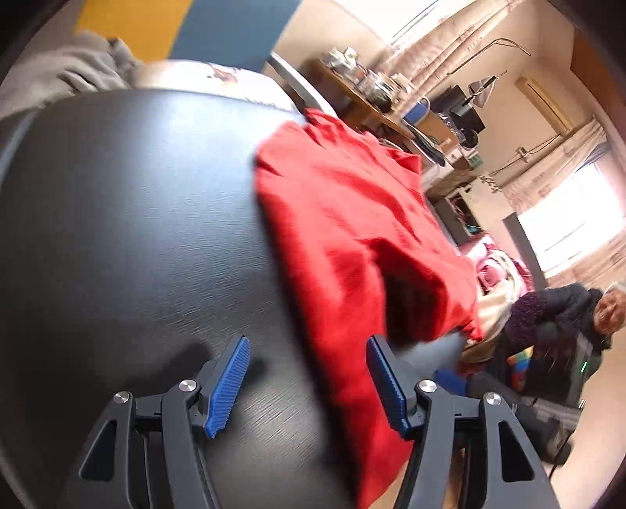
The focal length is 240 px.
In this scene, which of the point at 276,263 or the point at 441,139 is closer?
the point at 276,263

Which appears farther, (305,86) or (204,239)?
(305,86)

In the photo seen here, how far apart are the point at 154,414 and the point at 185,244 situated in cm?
14.1

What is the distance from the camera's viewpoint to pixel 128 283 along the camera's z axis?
0.448 feet

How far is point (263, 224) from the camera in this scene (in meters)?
0.225

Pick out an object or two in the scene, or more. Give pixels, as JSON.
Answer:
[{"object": "red garment", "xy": [352, 219]}, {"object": "grey garment", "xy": [74, 74]}, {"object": "seated person", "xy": [560, 321]}]

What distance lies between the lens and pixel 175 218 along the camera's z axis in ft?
0.589

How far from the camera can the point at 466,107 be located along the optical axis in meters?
1.533

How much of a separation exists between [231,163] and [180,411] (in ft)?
0.844

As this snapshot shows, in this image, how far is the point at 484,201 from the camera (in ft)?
6.718

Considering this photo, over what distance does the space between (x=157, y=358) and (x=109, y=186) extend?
0.161m

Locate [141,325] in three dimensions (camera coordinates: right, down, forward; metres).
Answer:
(-0.112, 0.035, 0.132)

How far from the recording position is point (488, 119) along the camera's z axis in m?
1.582

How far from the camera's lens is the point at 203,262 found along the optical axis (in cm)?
17.6

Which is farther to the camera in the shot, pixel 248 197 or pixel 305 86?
pixel 305 86

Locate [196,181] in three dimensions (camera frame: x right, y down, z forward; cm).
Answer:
(-11.1, -9.1, 21.0)

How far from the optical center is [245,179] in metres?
0.244

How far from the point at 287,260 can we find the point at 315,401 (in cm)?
12.4
